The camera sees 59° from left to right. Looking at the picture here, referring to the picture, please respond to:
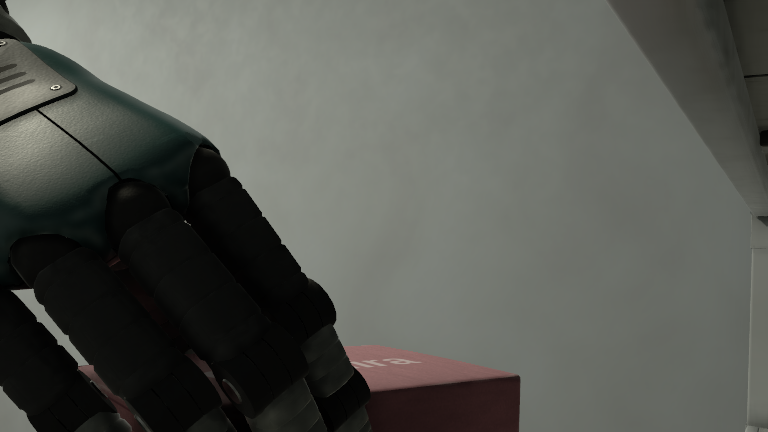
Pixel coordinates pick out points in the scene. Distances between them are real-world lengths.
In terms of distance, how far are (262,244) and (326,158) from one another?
1476 millimetres

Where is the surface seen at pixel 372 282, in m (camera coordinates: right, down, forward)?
(-0.026, 0.151, 1.542)

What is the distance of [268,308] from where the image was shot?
0.171 metres

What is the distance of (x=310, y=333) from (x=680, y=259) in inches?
46.17

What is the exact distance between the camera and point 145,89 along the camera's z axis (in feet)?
6.591

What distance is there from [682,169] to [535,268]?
1.074ft

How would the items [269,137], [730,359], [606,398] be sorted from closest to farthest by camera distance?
[730,359], [606,398], [269,137]

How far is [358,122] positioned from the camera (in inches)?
62.93

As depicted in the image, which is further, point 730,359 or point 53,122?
point 730,359

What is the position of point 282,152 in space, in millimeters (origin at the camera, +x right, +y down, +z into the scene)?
(-257, -161, 1713)

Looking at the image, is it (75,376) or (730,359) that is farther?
(730,359)

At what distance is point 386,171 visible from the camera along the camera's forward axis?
154.7cm

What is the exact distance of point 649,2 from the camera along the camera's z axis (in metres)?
0.235

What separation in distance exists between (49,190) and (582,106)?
4.177ft

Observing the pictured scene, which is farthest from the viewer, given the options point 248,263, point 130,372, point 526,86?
point 526,86

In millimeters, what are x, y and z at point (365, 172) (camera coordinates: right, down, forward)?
(-43, -101, 1577)

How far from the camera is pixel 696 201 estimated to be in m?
1.203

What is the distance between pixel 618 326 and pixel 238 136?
106.7 centimetres

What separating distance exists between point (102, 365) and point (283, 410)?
4.1 cm

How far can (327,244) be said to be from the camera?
161.7 cm

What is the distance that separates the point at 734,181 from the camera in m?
0.665

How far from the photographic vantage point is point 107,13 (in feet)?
7.001

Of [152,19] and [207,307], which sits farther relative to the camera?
[152,19]
